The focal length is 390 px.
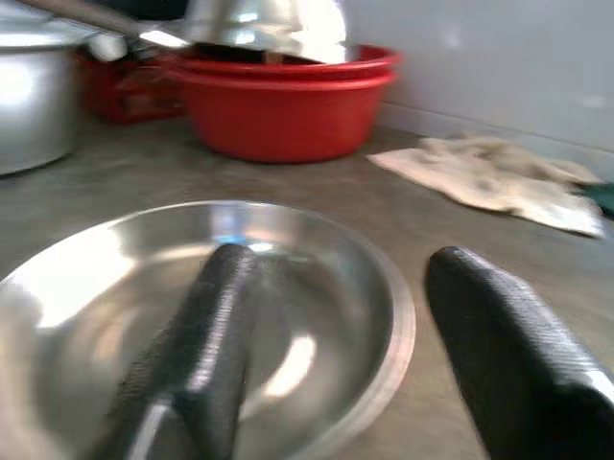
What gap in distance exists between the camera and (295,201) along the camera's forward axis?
13.68 inches

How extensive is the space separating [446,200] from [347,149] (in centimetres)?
13.7

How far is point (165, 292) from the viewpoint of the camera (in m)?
0.222

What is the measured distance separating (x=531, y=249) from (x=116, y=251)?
290 mm

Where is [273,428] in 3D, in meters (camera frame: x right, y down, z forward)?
(-0.014, 0.082, 0.156)

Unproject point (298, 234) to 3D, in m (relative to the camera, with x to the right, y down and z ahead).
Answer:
(-0.006, 0.006, 0.238)

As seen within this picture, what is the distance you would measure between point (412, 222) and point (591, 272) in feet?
0.420

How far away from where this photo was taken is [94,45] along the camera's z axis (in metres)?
0.419

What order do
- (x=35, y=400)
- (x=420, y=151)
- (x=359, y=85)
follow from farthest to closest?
(x=420, y=151) → (x=359, y=85) → (x=35, y=400)

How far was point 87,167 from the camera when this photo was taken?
0.393 meters

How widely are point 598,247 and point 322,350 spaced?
0.249 m

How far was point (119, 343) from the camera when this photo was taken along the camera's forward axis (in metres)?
0.190

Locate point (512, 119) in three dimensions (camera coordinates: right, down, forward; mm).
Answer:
(244, -126, 463)

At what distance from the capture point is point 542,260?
0.282 meters

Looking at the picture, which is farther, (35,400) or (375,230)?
(375,230)

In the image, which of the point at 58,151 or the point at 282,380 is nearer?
the point at 282,380

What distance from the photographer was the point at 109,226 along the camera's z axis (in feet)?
0.742

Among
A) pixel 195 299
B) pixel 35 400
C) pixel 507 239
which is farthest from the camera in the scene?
pixel 507 239

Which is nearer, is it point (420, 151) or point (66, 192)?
point (66, 192)

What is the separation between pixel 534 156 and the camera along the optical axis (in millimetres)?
437

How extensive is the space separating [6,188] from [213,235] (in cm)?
23.2

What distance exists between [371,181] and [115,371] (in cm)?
29.0

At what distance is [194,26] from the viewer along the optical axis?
40.4 cm
